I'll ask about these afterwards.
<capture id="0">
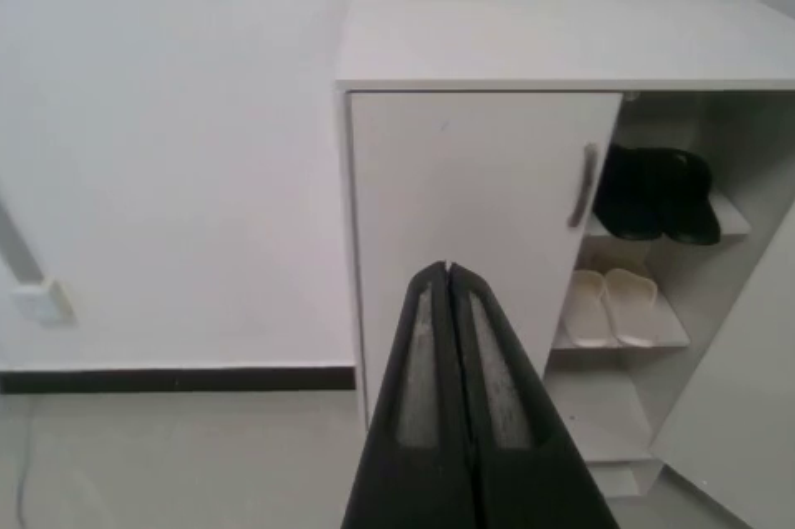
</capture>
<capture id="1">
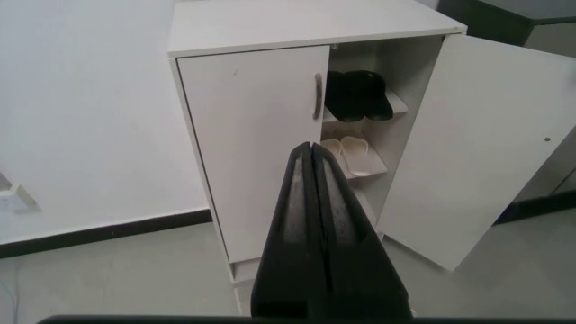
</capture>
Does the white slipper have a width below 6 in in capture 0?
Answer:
yes
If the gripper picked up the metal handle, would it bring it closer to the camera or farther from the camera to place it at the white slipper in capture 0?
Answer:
farther
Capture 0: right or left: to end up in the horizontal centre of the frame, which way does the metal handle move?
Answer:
left
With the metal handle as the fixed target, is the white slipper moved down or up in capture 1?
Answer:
up
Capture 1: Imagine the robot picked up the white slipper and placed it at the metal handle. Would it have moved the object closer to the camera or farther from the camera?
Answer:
closer
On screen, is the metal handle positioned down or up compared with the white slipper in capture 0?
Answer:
up
